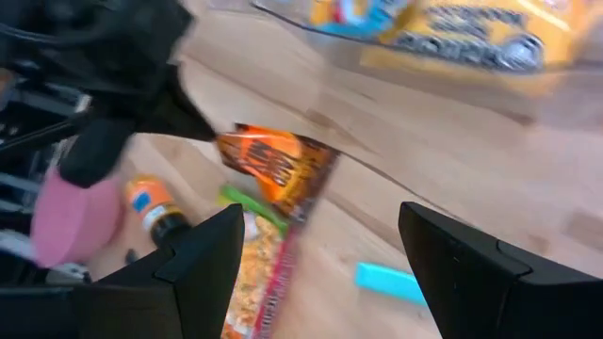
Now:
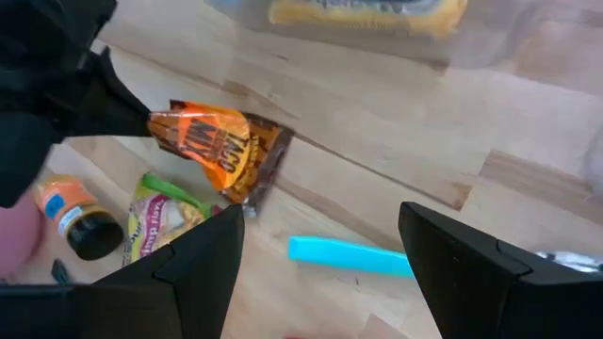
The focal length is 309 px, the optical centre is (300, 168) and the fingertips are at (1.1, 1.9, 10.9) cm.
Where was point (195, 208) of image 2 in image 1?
[271, 223]
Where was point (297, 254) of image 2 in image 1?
[362, 280]
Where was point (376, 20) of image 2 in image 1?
[468, 75]
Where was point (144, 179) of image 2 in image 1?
[223, 189]
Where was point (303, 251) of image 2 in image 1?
[368, 278]
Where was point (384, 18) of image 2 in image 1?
[477, 75]
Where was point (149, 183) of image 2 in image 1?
[228, 193]
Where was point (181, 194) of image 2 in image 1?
[258, 208]
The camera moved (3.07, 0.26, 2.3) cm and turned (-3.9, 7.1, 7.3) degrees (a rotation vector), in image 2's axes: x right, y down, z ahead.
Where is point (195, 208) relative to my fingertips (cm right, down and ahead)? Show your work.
Match in image 1: (271, 223)
Lens distortion: small
Without the rotation = (271, 223) rotated by (3.9, -7.1, -7.3) degrees = (238, 208)
Shift in x = 238 - 195 = 43 px
Pixels from centre = 238 - 300 = -62 px
Depth = (focal length × move right - pixels from centre × move ahead) / shift = (309 × 3.07 - (-62) × 2.3) / 43 = (948.63 - (-142.6)) / 43 = 1091.23 / 43 = 25.4 cm
Right of the camera = (x - centre x) × depth / focal length = (195 - 300) × 25.4 / 309 = -8.6 cm
Down from the camera = (y - centre y) × depth / focal length = (208 - 168) × 25.4 / 309 = 3.3 cm
From the fingertips = (right, down, depth) - fingertips = (-8.6, 3.3, 25.4) - (1.1, 1.9, 10.9) = (-9.7, 1.4, 14.5) cm
Between the fingers? no
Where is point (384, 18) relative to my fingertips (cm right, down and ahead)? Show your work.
Match in image 1: (477, 75)
Lens distortion: small
Without the rotation = (477, 75) rotated by (3.9, -7.1, -7.3) degrees = (419, 39)
Shift in x = 419 - 384 = 35 px
Pixels from centre = 419 - 300 = 119 px
Depth = (focal length × move right - pixels from centre × move ahead) / shift = (309 × 3.07 - 119 × 2.3) / 35 = (948.63 - 273.7) / 35 = 674.93 / 35 = 19.3 cm
Right of the camera ≈ 5.4 cm
Down from the camera ≈ -9.5 cm
From the fingertips = (right, down, depth) - fingertips = (5.4, -9.5, 19.3) - (1.1, 1.9, 10.9) = (4.3, -11.4, 8.4) cm
Between the fingers? no
